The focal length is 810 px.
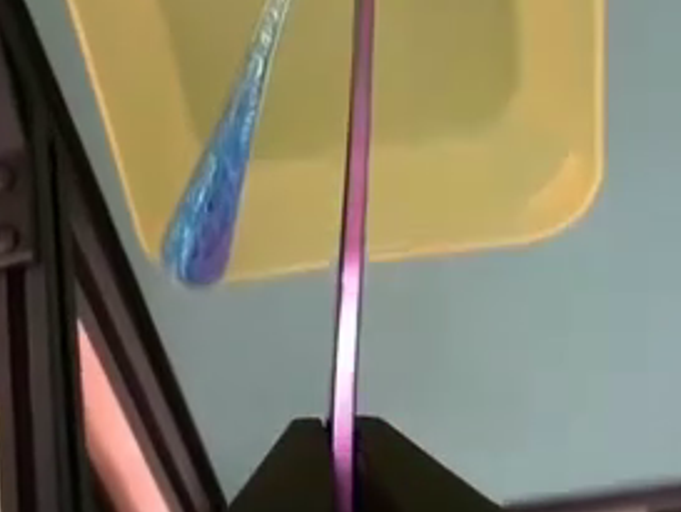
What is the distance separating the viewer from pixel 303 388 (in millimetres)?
332

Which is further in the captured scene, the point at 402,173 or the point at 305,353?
the point at 305,353

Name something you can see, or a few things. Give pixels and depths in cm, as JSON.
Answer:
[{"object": "blue iridescent fork", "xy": [248, 116], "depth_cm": 22.8}]

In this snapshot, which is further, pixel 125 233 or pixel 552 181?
pixel 125 233

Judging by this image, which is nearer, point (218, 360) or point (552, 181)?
point (552, 181)

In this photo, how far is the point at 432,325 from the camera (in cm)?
32.2

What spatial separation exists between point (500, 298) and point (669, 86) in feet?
0.31

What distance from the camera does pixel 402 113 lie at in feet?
0.92

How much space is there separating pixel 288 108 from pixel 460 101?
0.187ft

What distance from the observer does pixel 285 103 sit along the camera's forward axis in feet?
0.90

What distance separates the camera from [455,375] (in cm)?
33.4

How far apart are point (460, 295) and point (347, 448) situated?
0.745 ft

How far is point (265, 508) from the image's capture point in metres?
0.07

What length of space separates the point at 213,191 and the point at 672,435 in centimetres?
23.5

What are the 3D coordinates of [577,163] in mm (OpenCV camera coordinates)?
(64, -25, 231)

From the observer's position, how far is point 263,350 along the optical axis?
32.2cm

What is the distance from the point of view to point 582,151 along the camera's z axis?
9.05 inches

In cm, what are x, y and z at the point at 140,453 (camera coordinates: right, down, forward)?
(-8.5, 8.4, 33.2)
